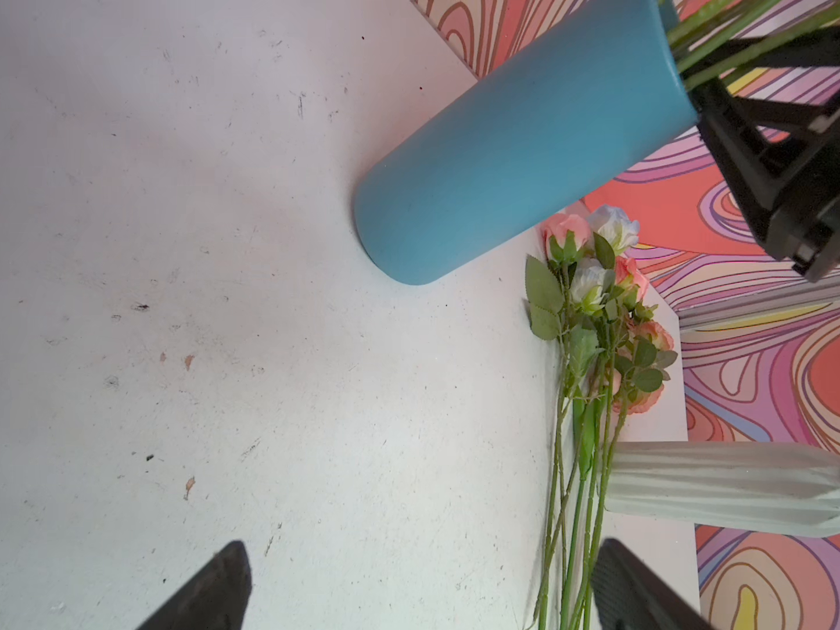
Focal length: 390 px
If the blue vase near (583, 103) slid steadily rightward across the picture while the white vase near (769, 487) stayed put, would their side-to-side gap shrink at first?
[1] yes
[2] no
[1] yes
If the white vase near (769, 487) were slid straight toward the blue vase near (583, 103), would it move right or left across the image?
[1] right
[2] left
[2] left
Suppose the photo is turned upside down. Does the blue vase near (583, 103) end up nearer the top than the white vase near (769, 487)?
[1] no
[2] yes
[1] no
